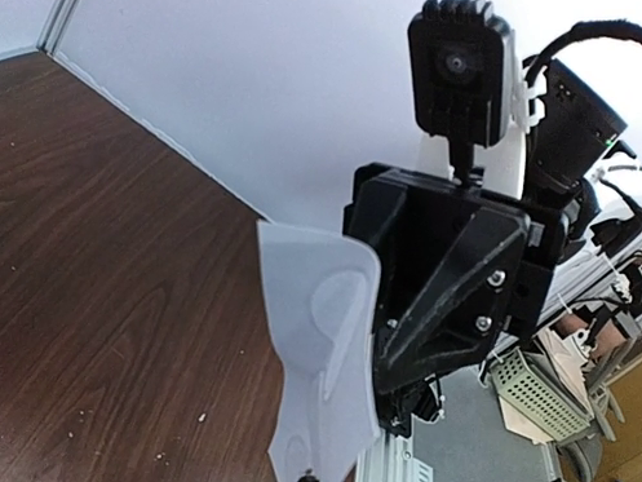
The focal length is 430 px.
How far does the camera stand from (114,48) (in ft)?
2.047

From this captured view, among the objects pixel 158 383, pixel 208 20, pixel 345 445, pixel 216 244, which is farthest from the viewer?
pixel 208 20

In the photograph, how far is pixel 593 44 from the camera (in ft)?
1.691

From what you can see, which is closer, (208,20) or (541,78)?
(541,78)

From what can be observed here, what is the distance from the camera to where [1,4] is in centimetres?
44.3

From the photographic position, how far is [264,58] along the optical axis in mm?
612

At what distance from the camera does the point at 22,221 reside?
364 millimetres

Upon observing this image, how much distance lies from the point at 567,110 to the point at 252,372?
14.90 inches

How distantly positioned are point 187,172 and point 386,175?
487mm

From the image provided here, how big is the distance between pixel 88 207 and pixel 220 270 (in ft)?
0.576

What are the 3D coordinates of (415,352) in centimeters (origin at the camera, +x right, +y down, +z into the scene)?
(3.0, 3.5, 13.3)

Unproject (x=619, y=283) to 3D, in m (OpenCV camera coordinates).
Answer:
(0.560, 0.071, 0.682)

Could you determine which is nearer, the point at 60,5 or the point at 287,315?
the point at 287,315

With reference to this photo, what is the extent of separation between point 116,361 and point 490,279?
0.319 m

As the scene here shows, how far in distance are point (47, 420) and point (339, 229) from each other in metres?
0.543

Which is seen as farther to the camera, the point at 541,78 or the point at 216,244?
the point at 216,244

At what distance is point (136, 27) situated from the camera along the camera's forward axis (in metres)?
0.605

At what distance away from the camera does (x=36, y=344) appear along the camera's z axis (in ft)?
0.980

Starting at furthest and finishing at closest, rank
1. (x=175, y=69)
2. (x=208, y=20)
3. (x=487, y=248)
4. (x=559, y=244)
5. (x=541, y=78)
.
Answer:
(x=175, y=69)
(x=208, y=20)
(x=541, y=78)
(x=559, y=244)
(x=487, y=248)

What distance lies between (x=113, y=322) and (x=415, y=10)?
0.546 metres

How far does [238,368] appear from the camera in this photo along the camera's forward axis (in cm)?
43.1

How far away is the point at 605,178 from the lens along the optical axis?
0.329m

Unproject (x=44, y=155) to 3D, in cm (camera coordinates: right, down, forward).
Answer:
(-32.7, -10.6, 44.1)
